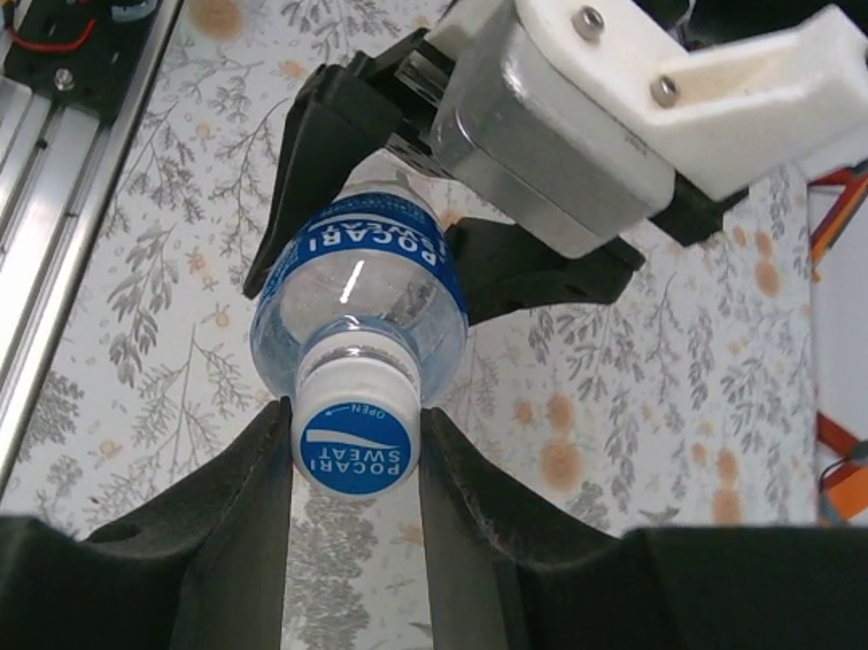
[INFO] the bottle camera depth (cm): 17.3
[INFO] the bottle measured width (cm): 6.4
